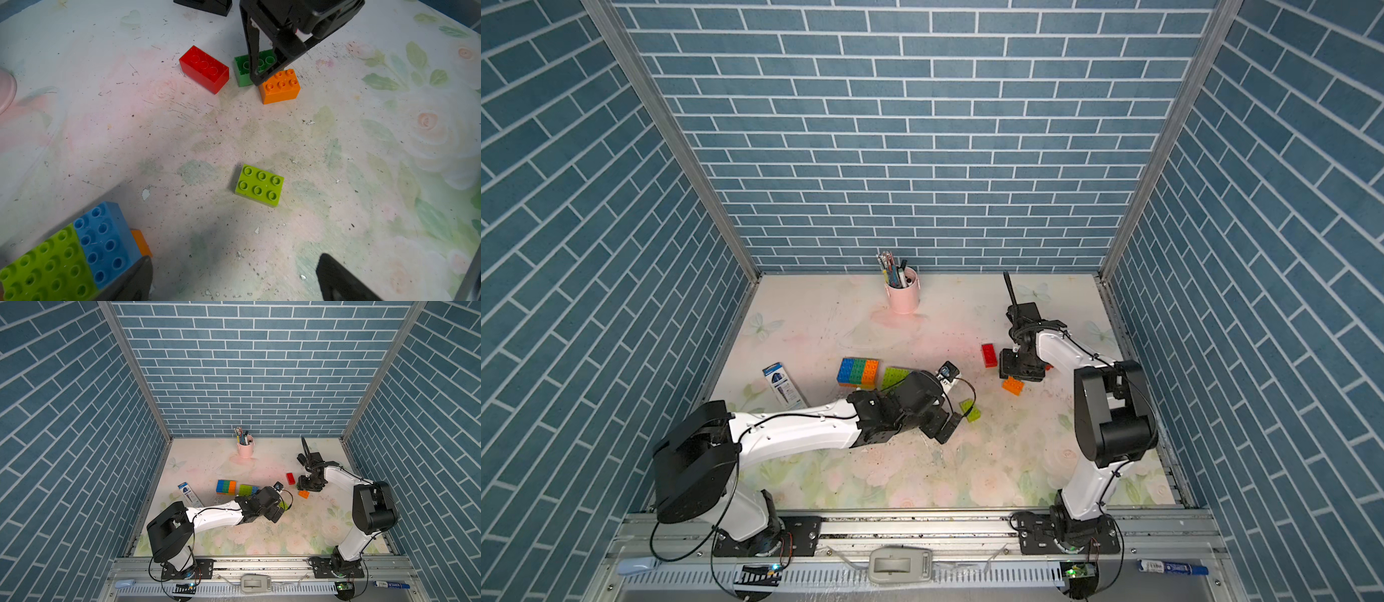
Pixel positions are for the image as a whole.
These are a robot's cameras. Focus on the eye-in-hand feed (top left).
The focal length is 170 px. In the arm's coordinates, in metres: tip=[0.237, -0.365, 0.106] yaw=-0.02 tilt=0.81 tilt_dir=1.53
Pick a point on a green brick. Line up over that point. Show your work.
Green brick: pixel (240, 74)
Spot straight below the gripper: (233, 241)
Offset right in the image ≈ 0.009 m
Offset up in the image ≈ 0.192 m
Image right, in the arm's axes = (cos(yaw), sin(yaw)) = (cos(-0.02), sin(-0.02)) = (1.000, -0.020)
Image up, in the arm's axes = (-sin(yaw), cos(yaw)) = (0.020, 1.000)
Move = offset right * image right + offset up * image up = 0.009 * (1.000, -0.020) + 0.192 * (0.020, 1.000) = (0.013, 0.192) m
New position = tip + move = (0.237, -0.365) + (0.013, 0.192) = (0.250, -0.173) m
Distance to move = sqrt(0.013^2 + 0.192^2) = 0.192 m
Lined up before the move (within 0.02 m)? 0.192 >= 0.02, so no
